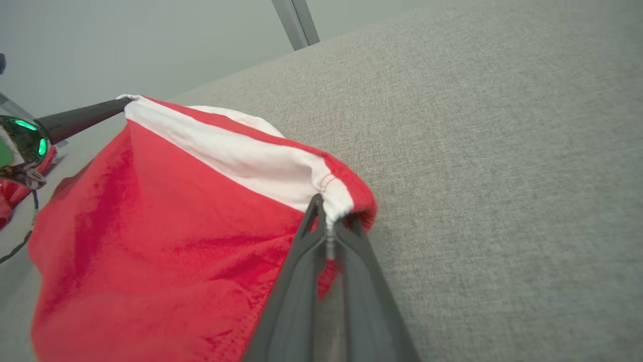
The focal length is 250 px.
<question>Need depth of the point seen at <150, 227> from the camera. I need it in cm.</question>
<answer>~15.1 centimeters</answer>
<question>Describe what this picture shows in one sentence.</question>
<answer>A gripper pinches the edge of a red and white piece of fabric over a grey surface, while another gripper with green lights holds it at the left.</answer>
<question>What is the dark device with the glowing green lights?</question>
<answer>Another robot gripper or arm</answer>
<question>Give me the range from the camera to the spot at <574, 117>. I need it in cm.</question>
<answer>~11.2 centimeters</answer>
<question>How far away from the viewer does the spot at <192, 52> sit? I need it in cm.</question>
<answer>~60.7 centimeters</answer>
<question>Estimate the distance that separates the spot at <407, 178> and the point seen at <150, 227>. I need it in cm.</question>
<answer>~15.5 centimeters</answer>
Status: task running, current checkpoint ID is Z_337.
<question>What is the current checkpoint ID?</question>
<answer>The current checkpoint ID is Z_337.</answer>
